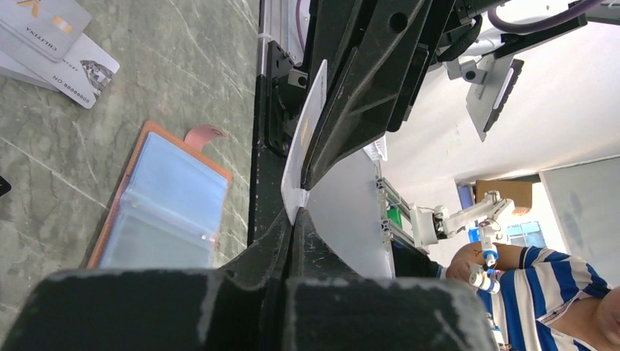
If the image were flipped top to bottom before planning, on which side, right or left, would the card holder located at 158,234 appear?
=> Left
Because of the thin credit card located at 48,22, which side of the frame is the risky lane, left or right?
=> Left
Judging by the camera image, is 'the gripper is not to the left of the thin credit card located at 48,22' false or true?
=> True
